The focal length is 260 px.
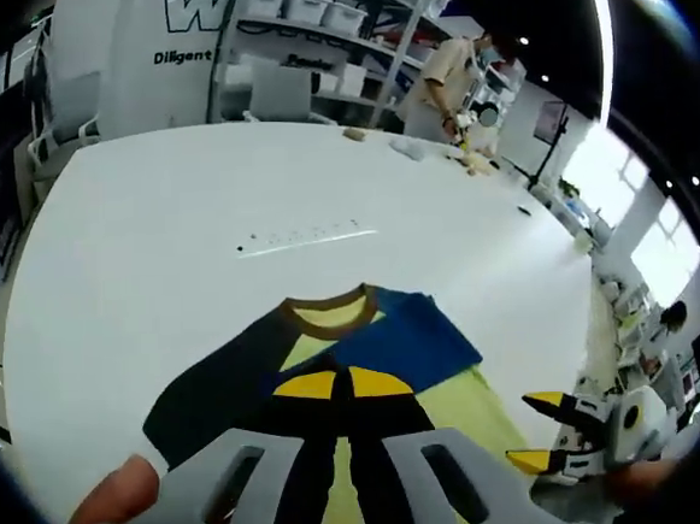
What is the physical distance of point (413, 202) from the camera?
64.2 cm

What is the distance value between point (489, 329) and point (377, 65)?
3024 millimetres

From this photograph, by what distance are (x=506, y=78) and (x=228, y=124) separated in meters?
4.579

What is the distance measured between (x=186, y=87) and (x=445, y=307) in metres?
2.467

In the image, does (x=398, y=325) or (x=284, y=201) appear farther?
(x=284, y=201)

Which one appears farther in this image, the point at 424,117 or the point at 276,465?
the point at 424,117

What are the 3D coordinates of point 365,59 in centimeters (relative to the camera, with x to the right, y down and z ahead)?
(18.8, -222.8, 217.0)

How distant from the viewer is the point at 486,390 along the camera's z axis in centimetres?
31.3

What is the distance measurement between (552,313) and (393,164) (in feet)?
2.223

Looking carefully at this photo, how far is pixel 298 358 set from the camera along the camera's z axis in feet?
0.903

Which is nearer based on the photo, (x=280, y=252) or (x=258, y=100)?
(x=280, y=252)

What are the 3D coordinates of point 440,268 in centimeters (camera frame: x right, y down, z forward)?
(17.9, 1.2, 48.4)

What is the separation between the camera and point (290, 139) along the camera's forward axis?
710mm

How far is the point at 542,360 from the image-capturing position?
1.283ft

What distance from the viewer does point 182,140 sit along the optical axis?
54.6cm

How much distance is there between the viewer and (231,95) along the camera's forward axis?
1332mm

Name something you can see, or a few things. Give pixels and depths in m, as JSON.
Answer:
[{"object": "white table", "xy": [194, 196], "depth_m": 0.409}, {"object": "dark grey sleeve", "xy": [212, 389], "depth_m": 0.213}, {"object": "person", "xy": [435, 82], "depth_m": 1.096}]

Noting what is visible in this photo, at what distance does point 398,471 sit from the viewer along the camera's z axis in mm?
45
